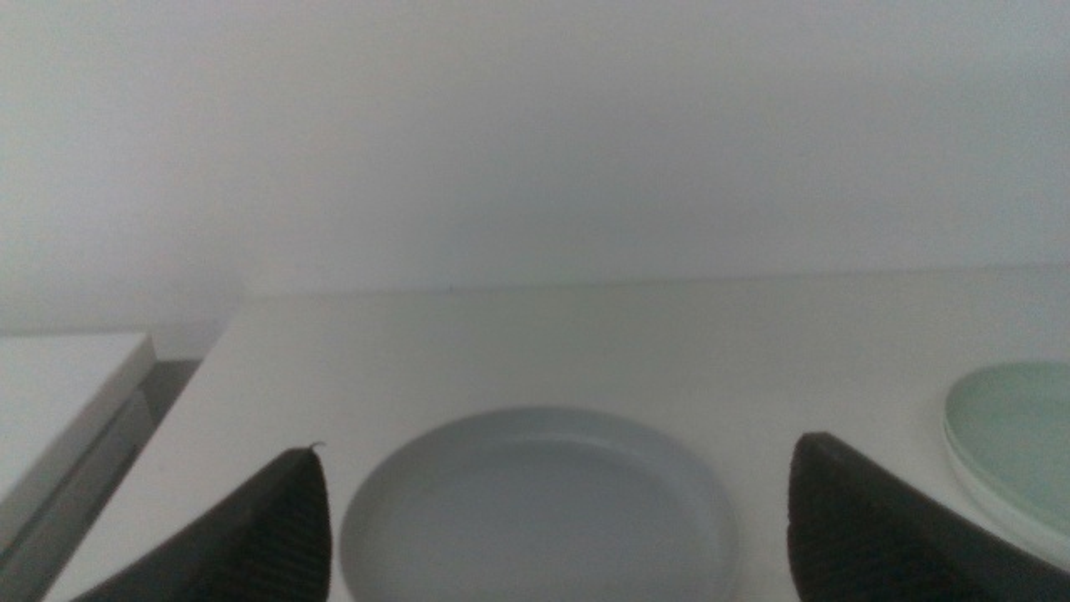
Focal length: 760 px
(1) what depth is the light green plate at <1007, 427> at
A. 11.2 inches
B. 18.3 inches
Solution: B.
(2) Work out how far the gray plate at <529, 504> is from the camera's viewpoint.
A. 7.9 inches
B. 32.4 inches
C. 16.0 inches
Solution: C.
